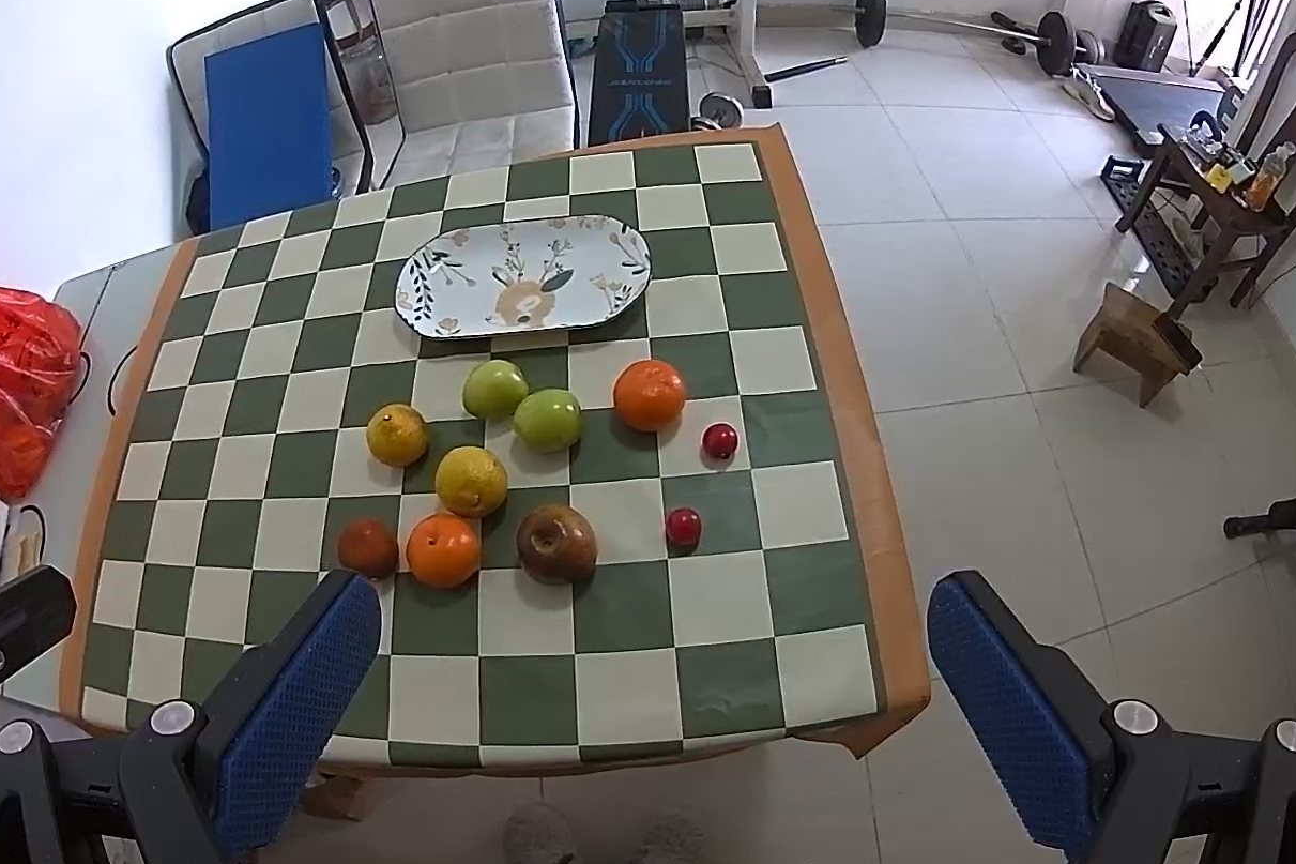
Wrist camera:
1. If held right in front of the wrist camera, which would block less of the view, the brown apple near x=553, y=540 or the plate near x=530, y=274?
the brown apple
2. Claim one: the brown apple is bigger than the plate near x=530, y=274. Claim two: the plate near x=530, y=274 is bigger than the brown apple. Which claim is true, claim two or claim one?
claim two
